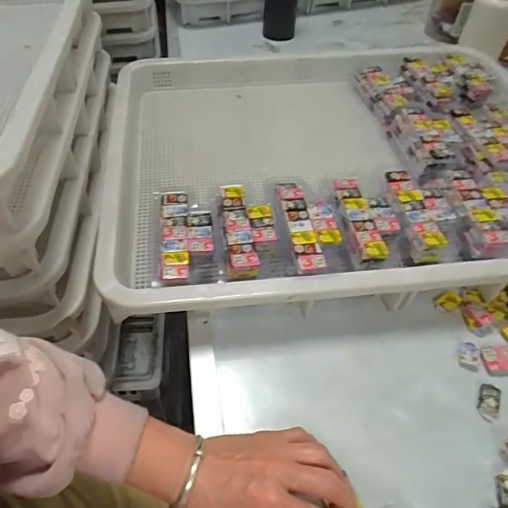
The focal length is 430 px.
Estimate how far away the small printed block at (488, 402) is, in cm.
40.3
